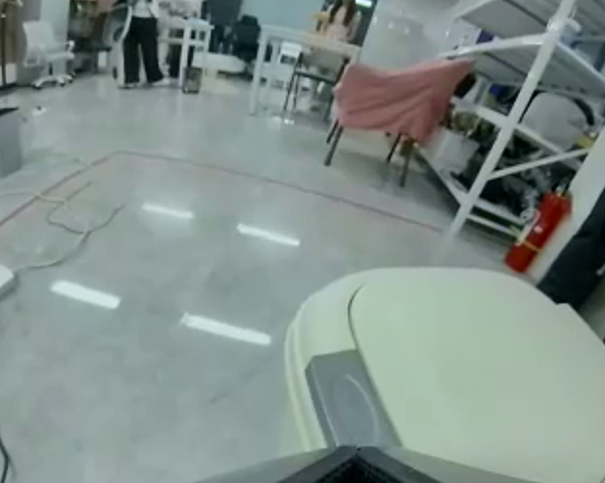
Of the point at column 590, row 194 and the point at column 225, row 89, the more distant from the viewpoint is the point at column 225, row 89.
Between the point at column 370, row 383 and the point at column 192, row 211, the lens is nearest to the point at column 370, row 383.
The photo places the point at column 128, row 379 at a depth of 0.461 m.
Of the point at column 82, row 281 and the point at column 174, row 255, nearest the camera position is the point at column 82, row 281.
